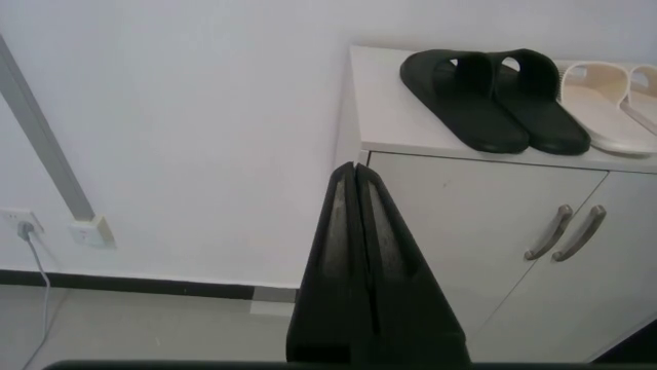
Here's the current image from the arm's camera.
[request] Where in the image can you see any black slippers?
[reply] x=493, y=97
[request] What is the depth value of the point at x=432, y=44? In cm, please.
[reply] 38.3
[request] Taking 10 centimeters as the threshold, is the cabinet located at x=472, y=236 beyond it from the camera? Yes or no?
[reply] Yes
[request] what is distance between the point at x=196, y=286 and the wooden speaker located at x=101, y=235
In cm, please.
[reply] Not in view
